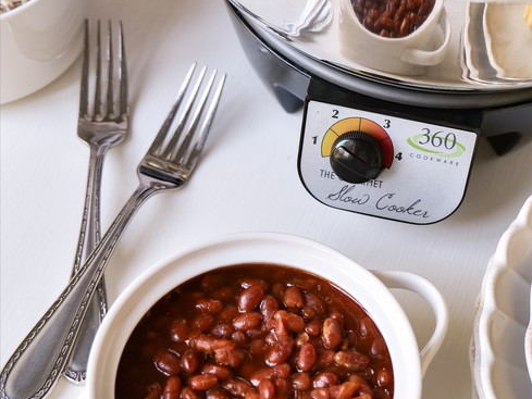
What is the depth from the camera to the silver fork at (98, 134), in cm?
64.6
